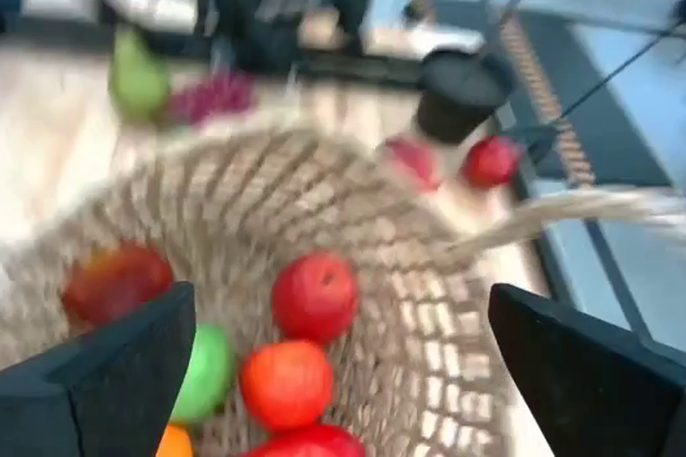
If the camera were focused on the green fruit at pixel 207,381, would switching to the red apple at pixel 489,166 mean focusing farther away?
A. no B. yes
B.
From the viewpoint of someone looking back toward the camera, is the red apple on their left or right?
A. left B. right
A.
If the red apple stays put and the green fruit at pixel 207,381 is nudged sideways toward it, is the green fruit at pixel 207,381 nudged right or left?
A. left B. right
B.
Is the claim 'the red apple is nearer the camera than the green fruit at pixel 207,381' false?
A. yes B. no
A.
